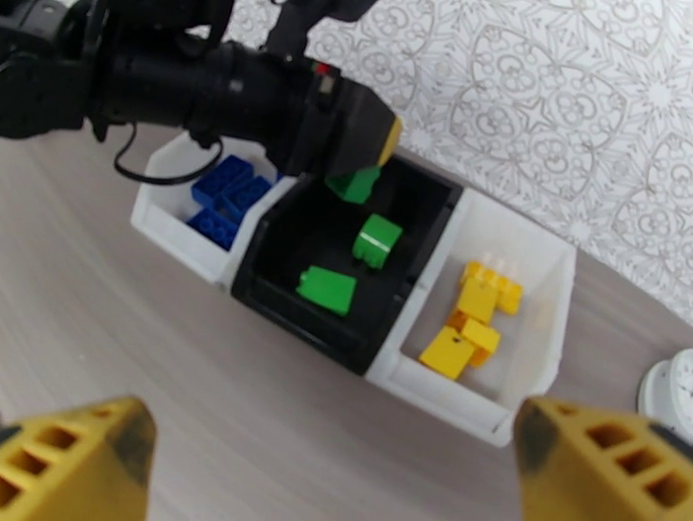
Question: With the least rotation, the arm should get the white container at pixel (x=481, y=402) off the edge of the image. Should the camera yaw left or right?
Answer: Left

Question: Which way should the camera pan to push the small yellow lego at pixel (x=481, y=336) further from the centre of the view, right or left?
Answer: Left

